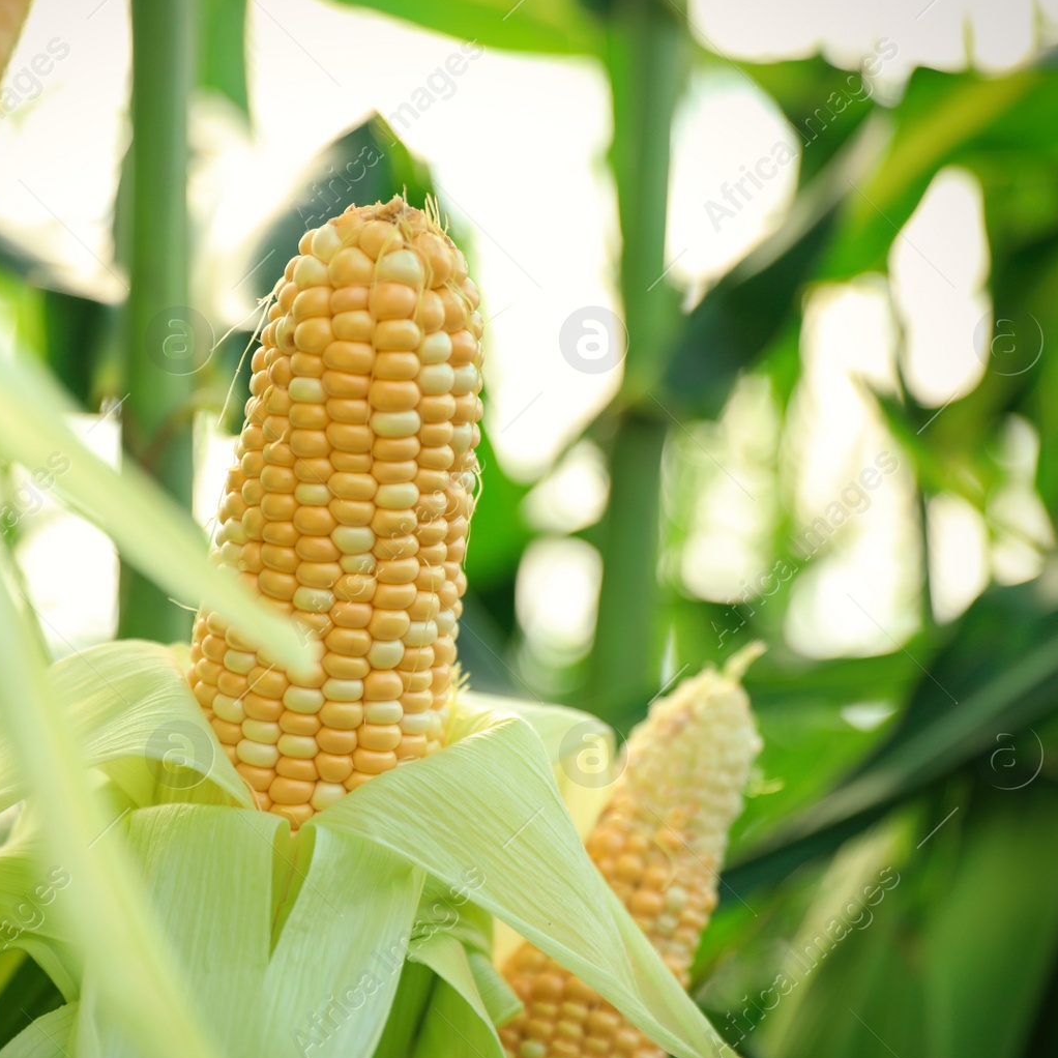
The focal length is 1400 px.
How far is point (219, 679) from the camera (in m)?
0.314
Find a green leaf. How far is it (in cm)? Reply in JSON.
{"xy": [528, 873], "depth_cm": 29.4}
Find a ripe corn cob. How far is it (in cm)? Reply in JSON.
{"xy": [351, 511], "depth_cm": 30.1}
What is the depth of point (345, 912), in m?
0.292
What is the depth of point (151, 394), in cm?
41.4
